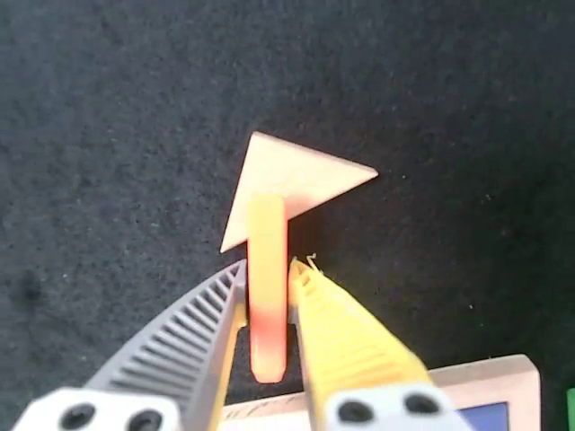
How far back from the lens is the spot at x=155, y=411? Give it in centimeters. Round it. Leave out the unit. 7
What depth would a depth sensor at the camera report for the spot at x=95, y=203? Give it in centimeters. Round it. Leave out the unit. 12
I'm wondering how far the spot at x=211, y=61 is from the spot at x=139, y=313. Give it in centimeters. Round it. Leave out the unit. 8
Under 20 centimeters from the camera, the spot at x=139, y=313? Yes.
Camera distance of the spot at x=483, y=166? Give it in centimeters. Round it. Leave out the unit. 11
